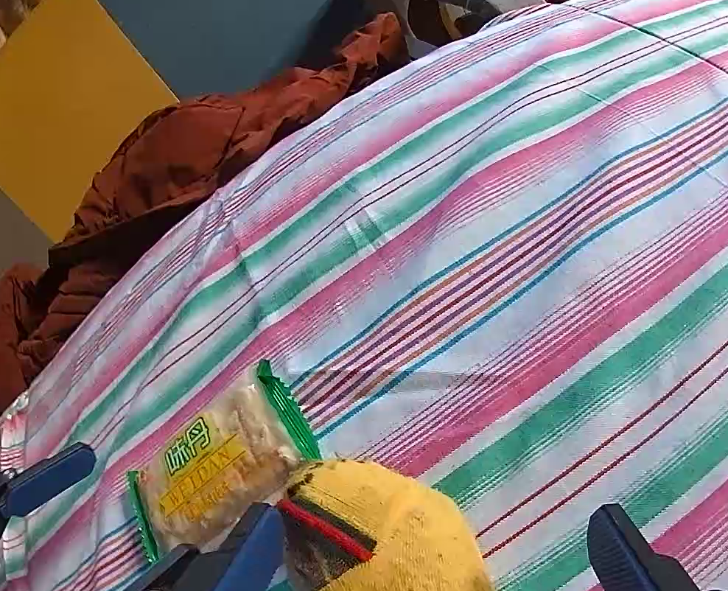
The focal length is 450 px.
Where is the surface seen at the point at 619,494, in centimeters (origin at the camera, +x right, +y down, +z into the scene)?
(8.4, 6.4, 12.2)

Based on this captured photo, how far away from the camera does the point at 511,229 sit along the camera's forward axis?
0.666 ft

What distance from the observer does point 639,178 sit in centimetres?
18.6

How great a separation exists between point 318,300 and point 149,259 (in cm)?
19.9

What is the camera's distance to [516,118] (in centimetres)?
24.0

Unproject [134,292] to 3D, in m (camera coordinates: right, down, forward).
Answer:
(-0.186, -0.010, 0.334)

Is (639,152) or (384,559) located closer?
(384,559)

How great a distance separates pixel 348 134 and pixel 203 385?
18.8 cm

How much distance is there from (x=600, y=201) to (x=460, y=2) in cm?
41.7

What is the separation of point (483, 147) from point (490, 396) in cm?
14.4

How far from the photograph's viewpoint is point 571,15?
297 mm

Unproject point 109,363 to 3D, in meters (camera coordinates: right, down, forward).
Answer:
(-0.194, 0.041, 0.303)

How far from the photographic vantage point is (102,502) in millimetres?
230

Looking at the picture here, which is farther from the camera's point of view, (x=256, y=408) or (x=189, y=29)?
(x=189, y=29)

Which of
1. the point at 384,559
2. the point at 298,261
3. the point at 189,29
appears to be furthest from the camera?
the point at 189,29

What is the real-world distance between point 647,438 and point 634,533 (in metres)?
0.061

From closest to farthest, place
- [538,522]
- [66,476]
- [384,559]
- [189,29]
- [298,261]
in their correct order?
1. [384,559]
2. [538,522]
3. [66,476]
4. [298,261]
5. [189,29]

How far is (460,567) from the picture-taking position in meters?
0.110

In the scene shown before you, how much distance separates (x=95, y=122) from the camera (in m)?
0.701

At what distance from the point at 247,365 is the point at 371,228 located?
9.6cm

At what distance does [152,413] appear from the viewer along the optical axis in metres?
0.249

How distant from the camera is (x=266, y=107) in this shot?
0.436m
